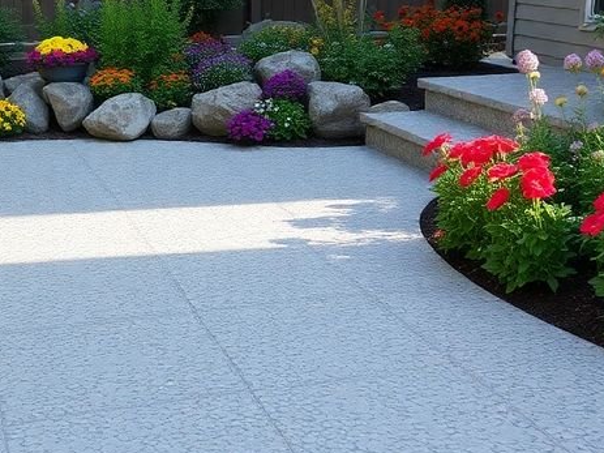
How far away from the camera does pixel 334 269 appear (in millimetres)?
4940

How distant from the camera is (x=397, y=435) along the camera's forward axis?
3308mm

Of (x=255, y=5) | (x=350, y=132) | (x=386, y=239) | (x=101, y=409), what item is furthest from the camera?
(x=255, y=5)

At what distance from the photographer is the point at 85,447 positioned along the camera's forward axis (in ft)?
10.3

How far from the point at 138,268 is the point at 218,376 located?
1.33 metres

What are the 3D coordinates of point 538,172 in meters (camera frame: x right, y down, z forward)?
(1.00, -0.23, 4.39)

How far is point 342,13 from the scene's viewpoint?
34.0 feet

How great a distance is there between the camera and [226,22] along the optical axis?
12.7 m

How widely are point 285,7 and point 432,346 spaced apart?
9554mm

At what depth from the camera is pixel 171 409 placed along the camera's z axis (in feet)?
11.3

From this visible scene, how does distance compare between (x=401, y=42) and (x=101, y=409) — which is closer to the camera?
(x=101, y=409)

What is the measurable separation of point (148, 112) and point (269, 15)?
516 centimetres

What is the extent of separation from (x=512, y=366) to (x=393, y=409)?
2.06 feet

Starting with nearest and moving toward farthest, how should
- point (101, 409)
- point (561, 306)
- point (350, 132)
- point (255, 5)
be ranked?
point (101, 409)
point (561, 306)
point (350, 132)
point (255, 5)

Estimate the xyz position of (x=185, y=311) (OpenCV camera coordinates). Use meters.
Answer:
(-0.50, 0.37, 4.34)

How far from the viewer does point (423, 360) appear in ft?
12.8

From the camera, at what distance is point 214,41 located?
33.2ft

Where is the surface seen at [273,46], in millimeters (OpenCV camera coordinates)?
(-271, -1687, 9408)

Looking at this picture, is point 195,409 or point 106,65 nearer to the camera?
point 195,409

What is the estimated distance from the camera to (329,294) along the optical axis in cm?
459

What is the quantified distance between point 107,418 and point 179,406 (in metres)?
0.25

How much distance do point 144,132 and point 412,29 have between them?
281 cm
